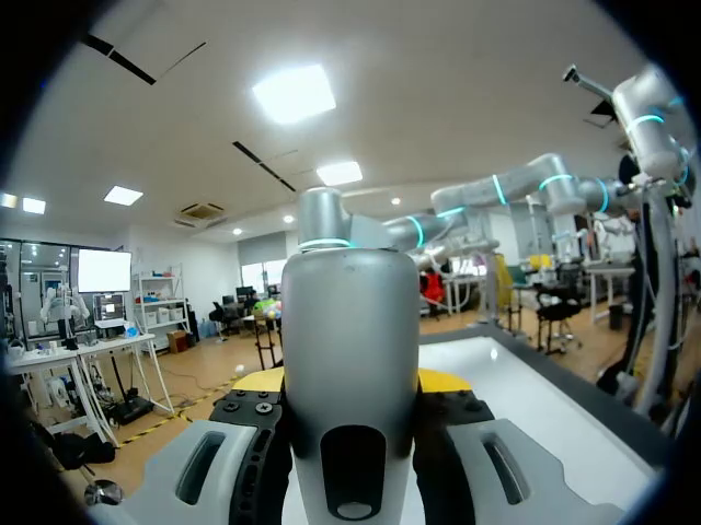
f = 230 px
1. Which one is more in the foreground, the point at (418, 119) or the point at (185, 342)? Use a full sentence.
Measured from the camera, the closer of the point at (418, 119) and the point at (185, 342) is the point at (418, 119).
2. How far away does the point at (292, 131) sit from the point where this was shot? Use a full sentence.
From where the picture was taken, the point at (292, 131) is about 2.09 metres away.
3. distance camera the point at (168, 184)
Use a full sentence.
The depth of the point at (168, 184) is 2.24 metres.
